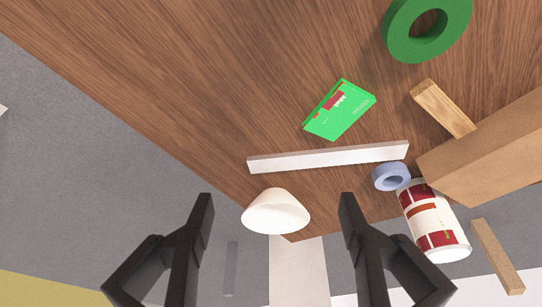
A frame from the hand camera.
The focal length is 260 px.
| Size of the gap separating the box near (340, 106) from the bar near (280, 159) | 0.023 meters |
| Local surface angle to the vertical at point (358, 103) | 90 degrees |
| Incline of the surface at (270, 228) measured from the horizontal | 59 degrees |
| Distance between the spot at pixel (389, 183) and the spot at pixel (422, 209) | 0.059 meters |
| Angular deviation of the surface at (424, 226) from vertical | 0 degrees |
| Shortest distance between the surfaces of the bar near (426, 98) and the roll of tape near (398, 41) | 0.038 meters |
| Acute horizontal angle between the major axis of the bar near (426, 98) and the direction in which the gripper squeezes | 38 degrees |
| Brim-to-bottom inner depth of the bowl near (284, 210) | 0.045 meters |
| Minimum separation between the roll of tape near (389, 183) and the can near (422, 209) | 0.013 meters |
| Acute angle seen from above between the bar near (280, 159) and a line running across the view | 9 degrees |
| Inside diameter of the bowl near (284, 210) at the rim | 0.115 meters |
